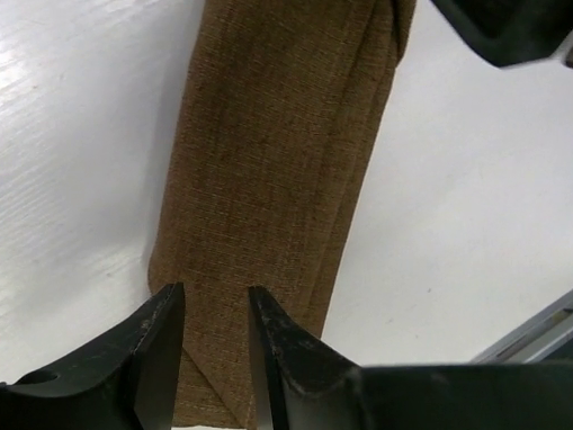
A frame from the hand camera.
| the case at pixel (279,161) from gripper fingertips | 7cm |
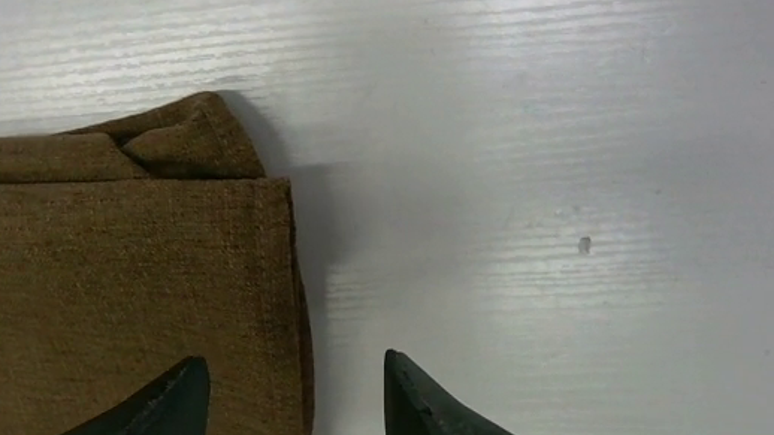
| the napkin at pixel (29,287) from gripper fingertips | 11cm |
